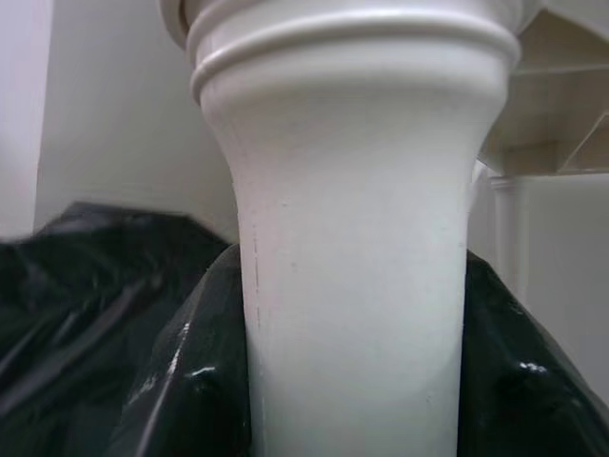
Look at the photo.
Operator: How far away does the point at <243, 372> sit from the point where this was shot?
A. 3.0 centimeters
B. 6.0 centimeters
Robot: B. 6.0 centimeters
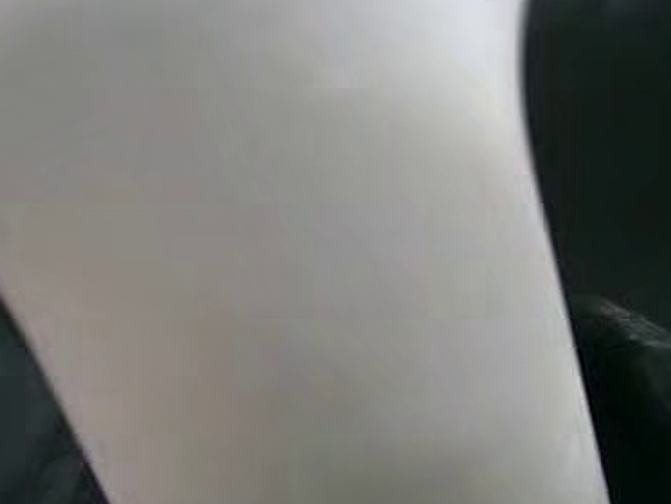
Operator: How far away does the point at <601, 485> sit from the point where this was shot?
A. 6.1 centimeters
B. 11.7 centimeters
Robot: A. 6.1 centimeters
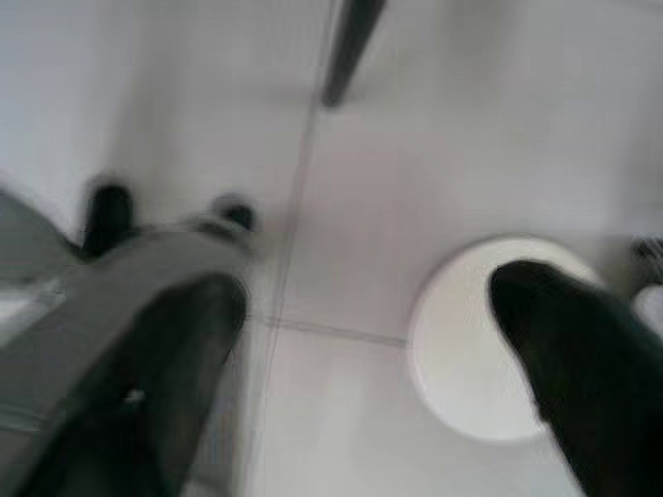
Operator: How far away does the point at <133, 324> sit from the point where this was shot?
A. 7.3 centimeters
B. 11.5 centimeters
C. 28.6 centimeters
D. 18.1 centimeters
Robot: A. 7.3 centimeters
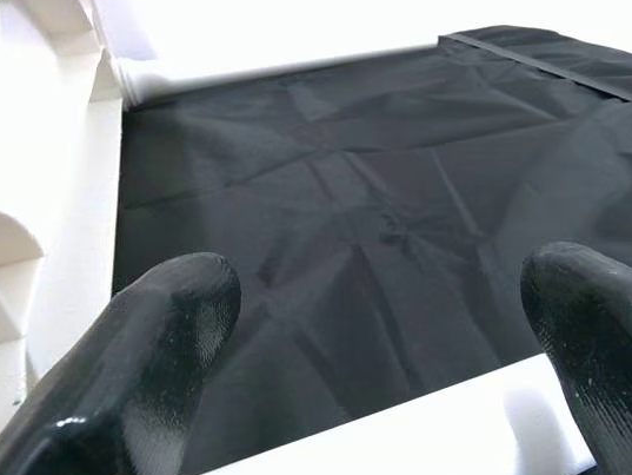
Operator: How far away does the point at <573, 121> sit from the point where this was shot?
A. 8.4 centimeters
B. 36.6 centimeters
C. 17.5 centimeters
D. 4.0 centimeters
Robot: B. 36.6 centimeters
